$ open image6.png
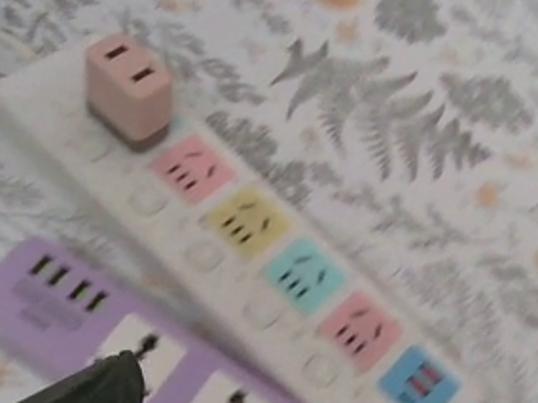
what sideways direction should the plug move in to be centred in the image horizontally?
Right.
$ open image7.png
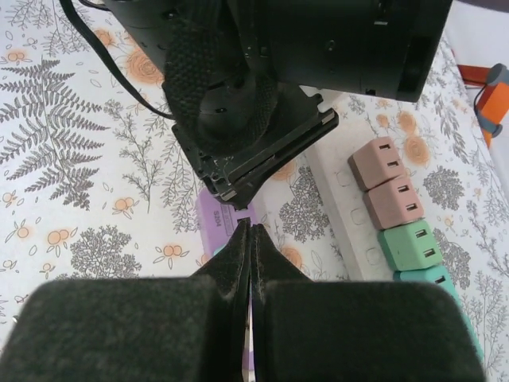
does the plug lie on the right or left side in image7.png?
Right.
